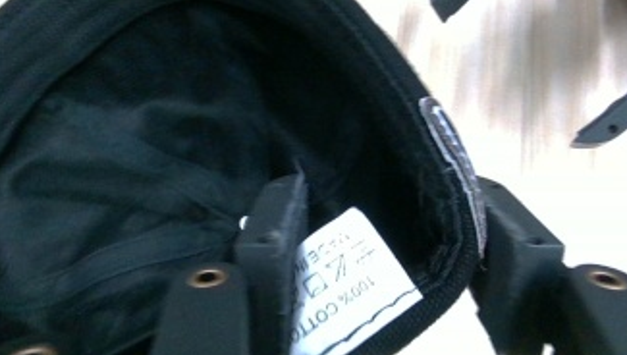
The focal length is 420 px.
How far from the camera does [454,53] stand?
0.219 m

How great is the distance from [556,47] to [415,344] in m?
0.172

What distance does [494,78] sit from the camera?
8.32 inches

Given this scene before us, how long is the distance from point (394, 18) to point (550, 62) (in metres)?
0.087

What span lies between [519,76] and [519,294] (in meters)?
0.174

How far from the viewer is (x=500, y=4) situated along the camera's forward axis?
9.01 inches

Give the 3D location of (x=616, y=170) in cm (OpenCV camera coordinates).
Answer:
(14.4, -0.3, 18.8)

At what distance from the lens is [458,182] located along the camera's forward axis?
0.258ft

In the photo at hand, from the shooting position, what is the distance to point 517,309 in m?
0.071

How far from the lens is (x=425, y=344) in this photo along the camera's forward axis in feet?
0.550

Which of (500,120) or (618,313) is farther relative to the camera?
(500,120)

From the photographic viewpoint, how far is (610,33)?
0.712 ft

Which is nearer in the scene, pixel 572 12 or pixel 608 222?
pixel 608 222

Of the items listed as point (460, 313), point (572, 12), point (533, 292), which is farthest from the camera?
point (572, 12)

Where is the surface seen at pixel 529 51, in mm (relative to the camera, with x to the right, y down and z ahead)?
(116, -68, 216)

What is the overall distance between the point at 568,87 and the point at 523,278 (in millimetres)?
179

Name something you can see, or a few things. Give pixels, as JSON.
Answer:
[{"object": "white care label", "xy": [344, 288]}, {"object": "black cap", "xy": [128, 143]}]

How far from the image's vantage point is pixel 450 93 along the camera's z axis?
0.210 metres
